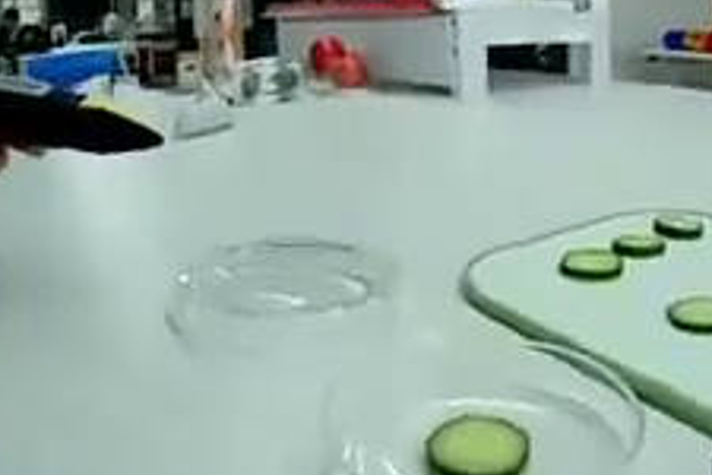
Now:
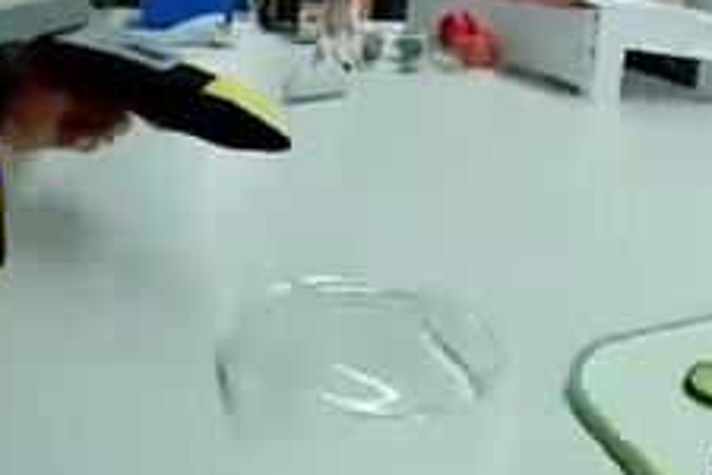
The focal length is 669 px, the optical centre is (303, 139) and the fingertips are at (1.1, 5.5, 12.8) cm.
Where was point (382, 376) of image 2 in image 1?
[307, 294]
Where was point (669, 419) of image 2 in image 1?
[548, 292]
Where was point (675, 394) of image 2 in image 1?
[552, 275]
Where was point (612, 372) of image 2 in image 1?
[496, 270]
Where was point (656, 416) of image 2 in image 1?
[537, 292]
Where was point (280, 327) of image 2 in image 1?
[214, 275]
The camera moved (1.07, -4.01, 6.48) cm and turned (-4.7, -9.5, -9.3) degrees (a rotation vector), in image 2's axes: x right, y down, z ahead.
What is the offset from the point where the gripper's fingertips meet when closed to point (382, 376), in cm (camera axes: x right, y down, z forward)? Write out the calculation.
Match in image 1: (307, 294)
Lens distortion: small
Without the rotation = (307, 294) rotated by (4.7, 9.5, 9.3) degrees = (397, 246)
Shift in y = 246 − 376 = -130 px
Pixels from centre = 246 − 139 = 107 px
Depth = (focal length × move down − pixels from centre × move ahead) ÷ shift = (669 × (-4.01) − 107 × 6.48) ÷ (-130) = (-2682.69 − 693.36) ÷ (-130) = -3376.05 ÷ (-130) = 26.0 cm
Right of the camera ≈ 3.2 cm
Down from the camera ≈ 9.7 cm
From the fingertips = (right, down, depth) − fingertips = (3.2, 9.7, 26.0) − (1.1, 5.5, 12.8) = (2.1, 4.2, 13.2) cm
Between the fingers? no
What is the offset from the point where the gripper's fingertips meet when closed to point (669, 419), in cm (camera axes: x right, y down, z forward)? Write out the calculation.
Match in image 1: (548, 292)
Lens distortion: too large to triangulate
Estimated depth ≈ 21.7 cm
Right of the camera ≈ 14.3 cm
Down from the camera ≈ 11.0 cm
From the fingertips = (right, down, depth) − fingertips = (14.3, 11.0, 21.7) − (1.1, 5.5, 12.8) = (13.2, 5.5, 8.9) cm
Between the fingers? no
